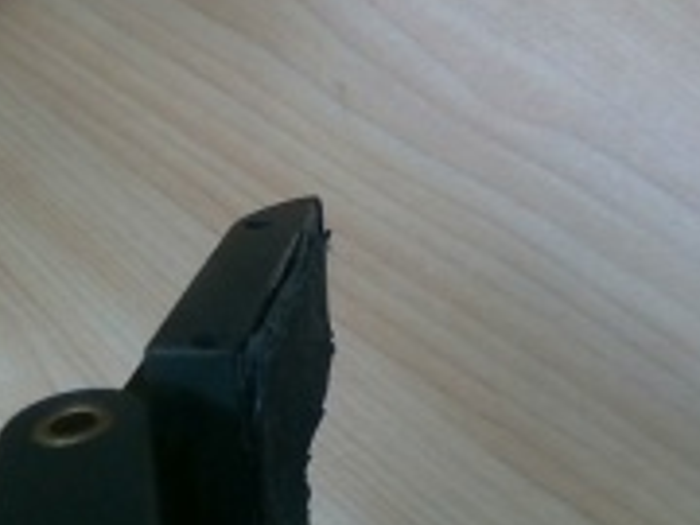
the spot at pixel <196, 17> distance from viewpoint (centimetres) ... 22
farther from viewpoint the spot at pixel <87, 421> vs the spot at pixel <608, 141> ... spot at pixel <608, 141>
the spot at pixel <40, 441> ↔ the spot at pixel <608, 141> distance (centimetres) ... 17
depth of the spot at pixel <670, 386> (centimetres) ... 19
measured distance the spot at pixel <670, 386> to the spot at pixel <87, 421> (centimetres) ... 15
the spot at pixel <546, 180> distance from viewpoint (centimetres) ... 20
